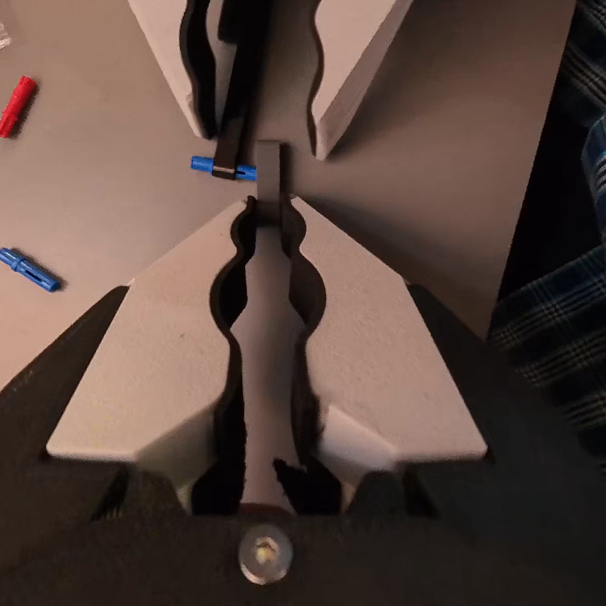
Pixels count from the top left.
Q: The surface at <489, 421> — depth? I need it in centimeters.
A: 7.3
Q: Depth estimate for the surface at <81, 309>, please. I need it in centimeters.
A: 15.2
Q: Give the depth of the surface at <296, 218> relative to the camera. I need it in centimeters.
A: 11.7
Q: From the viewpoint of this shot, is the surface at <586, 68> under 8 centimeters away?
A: nope
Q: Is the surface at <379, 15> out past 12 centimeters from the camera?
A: nope
